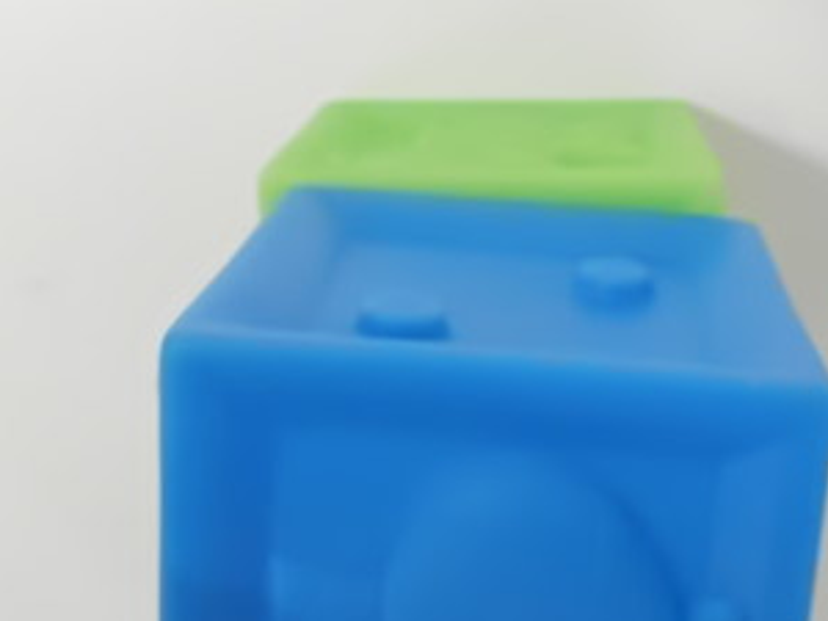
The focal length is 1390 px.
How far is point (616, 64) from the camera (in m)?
0.203
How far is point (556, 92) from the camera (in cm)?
20.4
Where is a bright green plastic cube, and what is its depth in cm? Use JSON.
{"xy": [572, 153], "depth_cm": 17.8}
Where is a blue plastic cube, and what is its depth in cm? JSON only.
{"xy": [495, 451], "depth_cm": 11.2}
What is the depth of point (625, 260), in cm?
14.1
